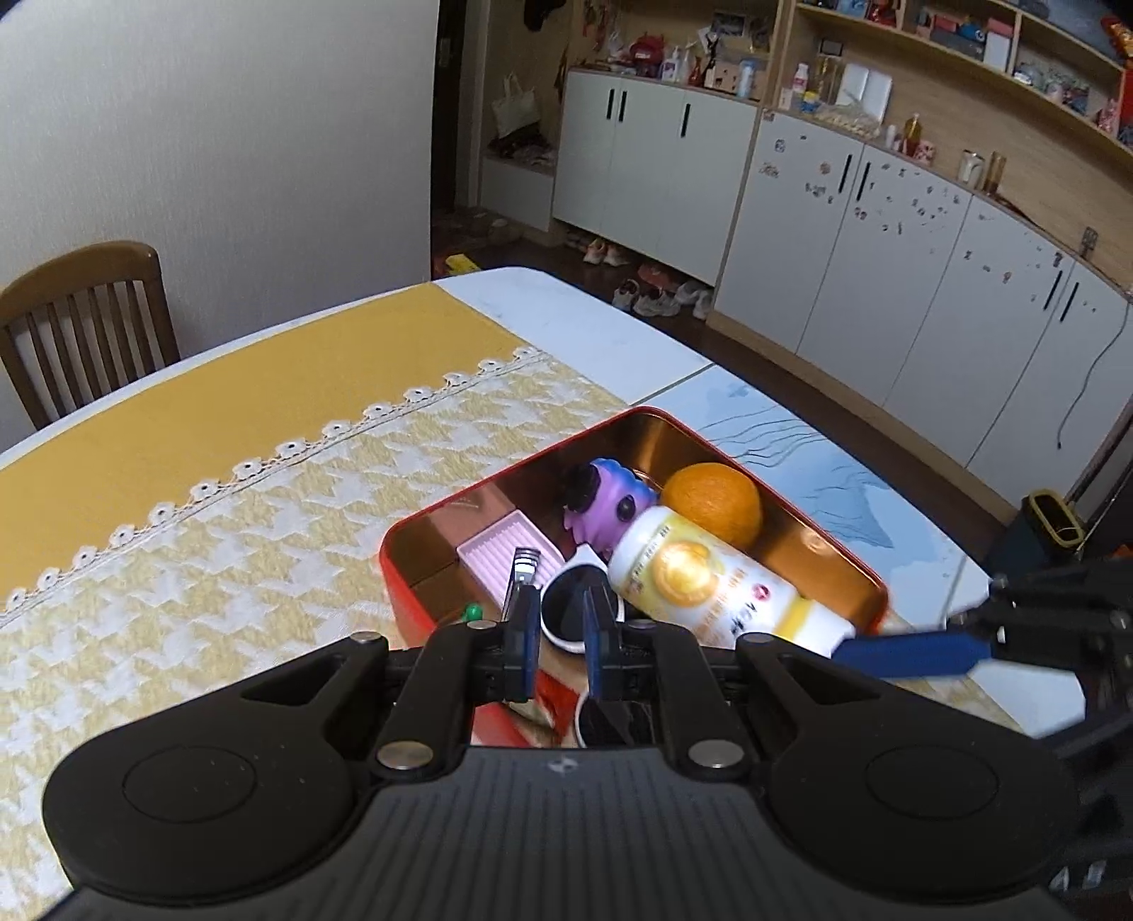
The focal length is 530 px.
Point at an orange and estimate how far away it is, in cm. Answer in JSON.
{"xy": [714, 496], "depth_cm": 24.8}
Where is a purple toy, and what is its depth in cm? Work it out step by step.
Location: (607, 496)
Endpoints: (572, 533), (628, 469)
Size in the image = √((628 − 572)² + (533 − 469)²) = 85 px
True size ≈ 4.5 cm
Depth = focal length × true size ÷ size in the image = 530 × 4.5 ÷ 85 = 28.1 cm
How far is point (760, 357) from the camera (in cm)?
201.6
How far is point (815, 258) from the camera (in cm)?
166.3
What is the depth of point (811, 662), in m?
0.081
